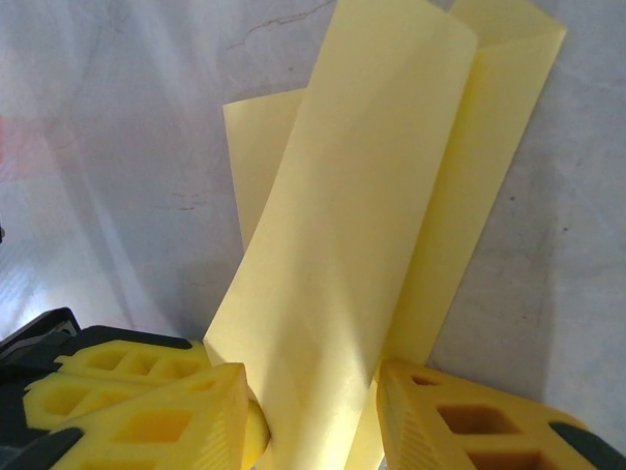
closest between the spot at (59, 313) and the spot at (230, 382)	The spot at (230, 382).
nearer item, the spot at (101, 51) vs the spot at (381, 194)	The spot at (381, 194).
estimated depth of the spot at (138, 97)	5.5 inches.
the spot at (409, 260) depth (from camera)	3.1 inches.
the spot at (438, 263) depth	3.1 inches.
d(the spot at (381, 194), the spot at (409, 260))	0.6 inches.
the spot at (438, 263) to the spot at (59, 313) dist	6.3 inches.
